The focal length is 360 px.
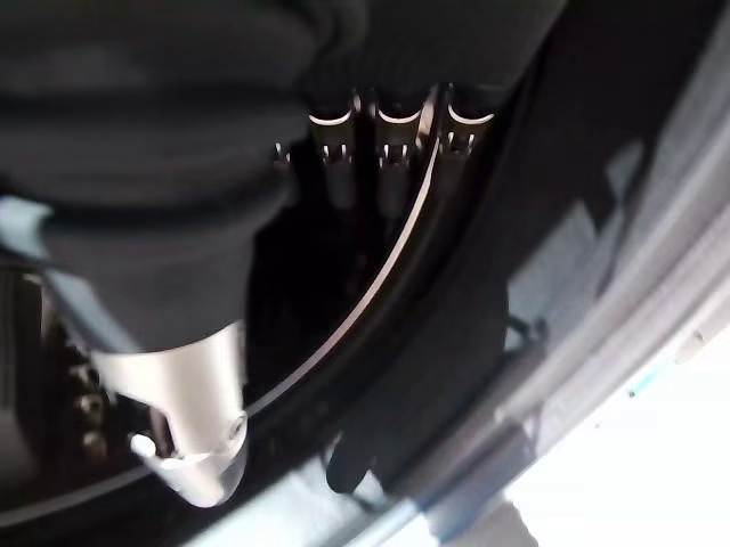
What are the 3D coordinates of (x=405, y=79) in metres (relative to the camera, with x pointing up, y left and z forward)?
(0.044, -0.012, 0.075)

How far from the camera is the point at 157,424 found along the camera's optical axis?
76 millimetres

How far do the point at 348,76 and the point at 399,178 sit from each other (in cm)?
5.8

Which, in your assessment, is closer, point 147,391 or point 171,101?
point 171,101

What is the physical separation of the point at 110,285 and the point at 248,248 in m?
0.022

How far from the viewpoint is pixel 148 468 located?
14.3 centimetres

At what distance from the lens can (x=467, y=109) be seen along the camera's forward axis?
10.4cm

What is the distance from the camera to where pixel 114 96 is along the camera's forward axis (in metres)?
0.042

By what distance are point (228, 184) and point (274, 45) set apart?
2.0 cm

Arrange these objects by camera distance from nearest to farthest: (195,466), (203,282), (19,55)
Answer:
(19,55), (203,282), (195,466)

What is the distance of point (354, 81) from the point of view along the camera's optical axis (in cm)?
7.6

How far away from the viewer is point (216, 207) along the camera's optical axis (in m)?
0.055

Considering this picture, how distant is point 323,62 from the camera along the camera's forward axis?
0.069 metres

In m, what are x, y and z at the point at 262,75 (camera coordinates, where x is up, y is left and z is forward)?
(0.030, 0.012, 0.051)

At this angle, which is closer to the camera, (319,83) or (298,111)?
(298,111)

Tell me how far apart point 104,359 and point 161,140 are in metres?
0.043

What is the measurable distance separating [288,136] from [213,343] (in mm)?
41

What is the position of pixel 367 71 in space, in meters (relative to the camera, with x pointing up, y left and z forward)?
(0.044, -0.004, 0.073)

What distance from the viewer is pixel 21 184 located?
0.046 m

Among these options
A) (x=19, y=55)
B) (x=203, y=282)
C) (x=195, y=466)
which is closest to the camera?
(x=19, y=55)

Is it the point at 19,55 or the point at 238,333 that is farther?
the point at 238,333

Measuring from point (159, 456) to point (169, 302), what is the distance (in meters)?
0.045

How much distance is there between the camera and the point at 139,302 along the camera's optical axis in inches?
2.29
